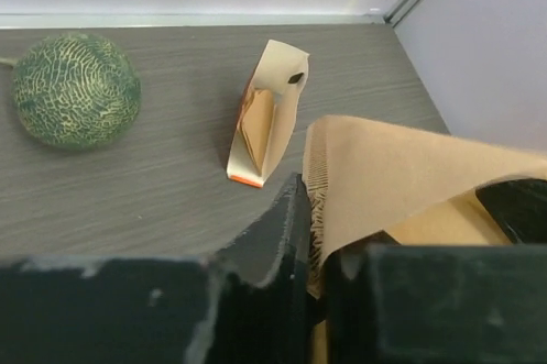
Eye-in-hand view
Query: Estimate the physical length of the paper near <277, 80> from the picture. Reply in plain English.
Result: Maybe 18 centimetres.
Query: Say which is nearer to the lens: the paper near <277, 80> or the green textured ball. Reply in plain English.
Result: The green textured ball, by the look of it.
